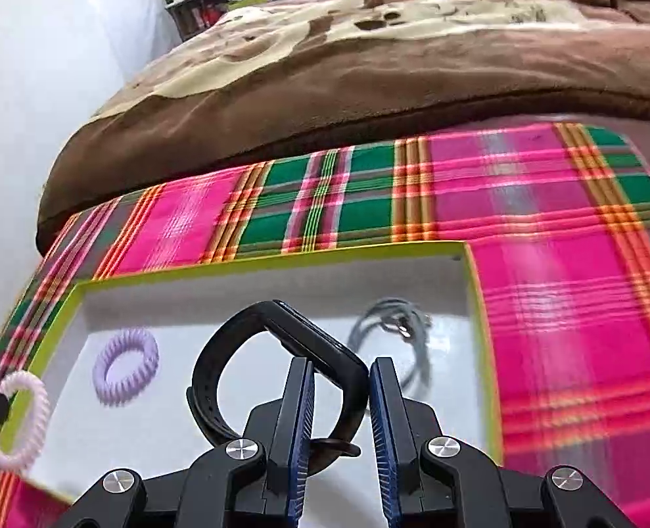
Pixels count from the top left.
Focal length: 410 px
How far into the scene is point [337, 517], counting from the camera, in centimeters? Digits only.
14.8
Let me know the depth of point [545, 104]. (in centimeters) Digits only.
52.0
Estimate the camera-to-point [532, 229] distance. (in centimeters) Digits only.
23.1
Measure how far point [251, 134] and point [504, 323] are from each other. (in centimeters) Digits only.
57.0
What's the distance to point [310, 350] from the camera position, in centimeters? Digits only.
13.1
